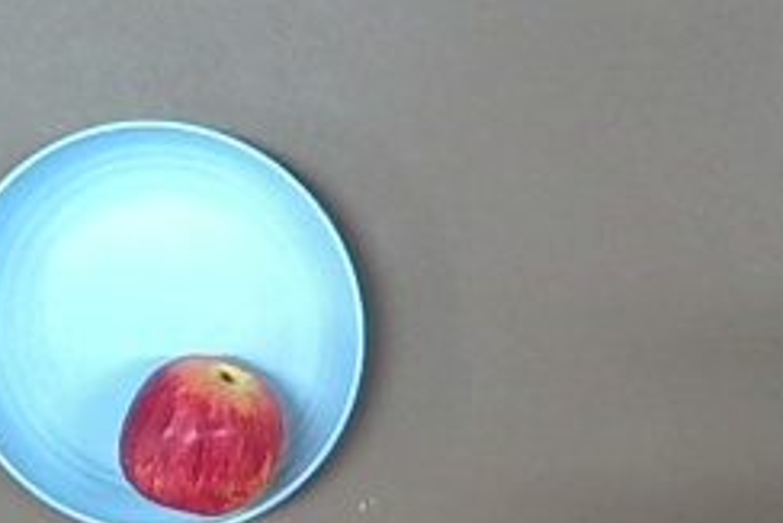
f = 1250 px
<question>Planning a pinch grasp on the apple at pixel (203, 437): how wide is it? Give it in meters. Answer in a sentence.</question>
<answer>The estimated width of the apple at pixel (203, 437) is 0.07 meters.</answer>
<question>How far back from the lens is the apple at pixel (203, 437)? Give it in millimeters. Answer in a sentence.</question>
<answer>From the lens, the apple at pixel (203, 437) is about 555 millimeters away.</answer>
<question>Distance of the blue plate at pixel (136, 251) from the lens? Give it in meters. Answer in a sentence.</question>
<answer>From where the picture was taken, the blue plate at pixel (136, 251) is about 0.60 meters away.</answer>
